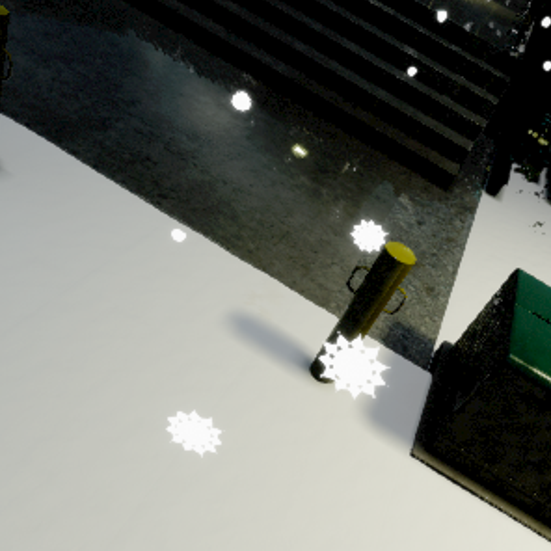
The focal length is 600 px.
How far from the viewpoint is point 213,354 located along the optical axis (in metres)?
4.04

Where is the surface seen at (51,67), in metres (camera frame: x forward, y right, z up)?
(6.47, -2.32, 2.13)

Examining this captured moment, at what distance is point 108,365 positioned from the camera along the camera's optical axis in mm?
3644

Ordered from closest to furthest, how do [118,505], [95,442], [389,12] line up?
[118,505], [95,442], [389,12]

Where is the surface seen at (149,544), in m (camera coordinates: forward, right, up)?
(2.88, -0.61, -1.33)

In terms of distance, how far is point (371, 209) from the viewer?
6.90 m

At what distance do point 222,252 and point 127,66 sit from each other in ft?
11.3

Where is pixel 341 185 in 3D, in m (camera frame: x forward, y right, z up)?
(7.08, 0.79, 1.04)

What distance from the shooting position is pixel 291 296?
4.87 metres

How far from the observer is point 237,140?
690cm

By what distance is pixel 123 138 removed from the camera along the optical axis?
594 centimetres

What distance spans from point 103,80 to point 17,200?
2702 millimetres

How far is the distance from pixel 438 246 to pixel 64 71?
14.8 feet

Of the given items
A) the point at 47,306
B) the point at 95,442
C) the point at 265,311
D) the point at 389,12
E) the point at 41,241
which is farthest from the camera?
the point at 389,12

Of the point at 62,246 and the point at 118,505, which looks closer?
the point at 118,505

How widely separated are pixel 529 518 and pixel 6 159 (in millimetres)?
4711

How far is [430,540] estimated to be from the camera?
3510 millimetres

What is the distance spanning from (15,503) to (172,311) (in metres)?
1.71

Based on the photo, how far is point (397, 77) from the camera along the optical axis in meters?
8.90

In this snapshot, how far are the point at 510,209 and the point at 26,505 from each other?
319 inches

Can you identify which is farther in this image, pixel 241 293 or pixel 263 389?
pixel 241 293

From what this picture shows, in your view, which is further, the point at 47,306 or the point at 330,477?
the point at 47,306

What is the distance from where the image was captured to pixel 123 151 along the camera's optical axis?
5.76 m
